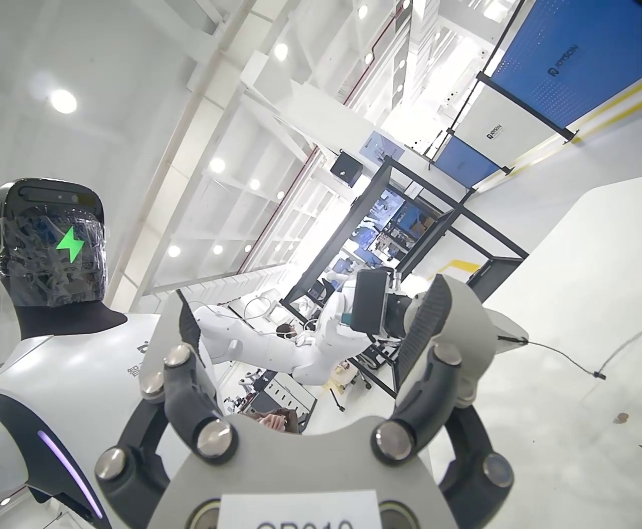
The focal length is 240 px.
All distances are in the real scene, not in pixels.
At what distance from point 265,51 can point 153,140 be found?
5.774ft

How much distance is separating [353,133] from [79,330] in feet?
11.313

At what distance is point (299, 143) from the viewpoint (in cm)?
458.0

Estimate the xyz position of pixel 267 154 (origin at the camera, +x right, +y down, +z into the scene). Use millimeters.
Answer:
(-824, -1973, 4307)

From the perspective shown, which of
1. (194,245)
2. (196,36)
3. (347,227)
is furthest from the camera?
(194,245)

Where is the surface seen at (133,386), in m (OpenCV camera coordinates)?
(-0.233, 0.160, 0.309)

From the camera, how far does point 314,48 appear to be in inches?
138.29

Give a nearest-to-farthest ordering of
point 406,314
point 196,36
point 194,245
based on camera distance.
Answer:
point 406,314 → point 196,36 → point 194,245

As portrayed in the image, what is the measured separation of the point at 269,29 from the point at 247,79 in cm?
62.3

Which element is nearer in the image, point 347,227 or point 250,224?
point 347,227

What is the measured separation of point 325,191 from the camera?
541.1 centimetres

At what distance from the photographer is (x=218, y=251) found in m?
4.702

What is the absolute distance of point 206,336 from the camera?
0.536 meters

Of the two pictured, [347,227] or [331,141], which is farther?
[331,141]

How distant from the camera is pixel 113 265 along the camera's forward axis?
3.366 m

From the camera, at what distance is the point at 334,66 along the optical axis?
4.014 m

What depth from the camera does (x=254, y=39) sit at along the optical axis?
266.2cm

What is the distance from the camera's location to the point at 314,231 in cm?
566.3

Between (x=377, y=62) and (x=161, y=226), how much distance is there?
14.959 ft

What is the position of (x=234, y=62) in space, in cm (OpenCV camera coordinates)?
(-92.1, -240.8, 274.1)

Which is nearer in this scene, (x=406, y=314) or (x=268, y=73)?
(x=406, y=314)

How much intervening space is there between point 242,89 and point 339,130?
1.314 meters

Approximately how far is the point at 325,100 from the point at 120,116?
8.115 feet
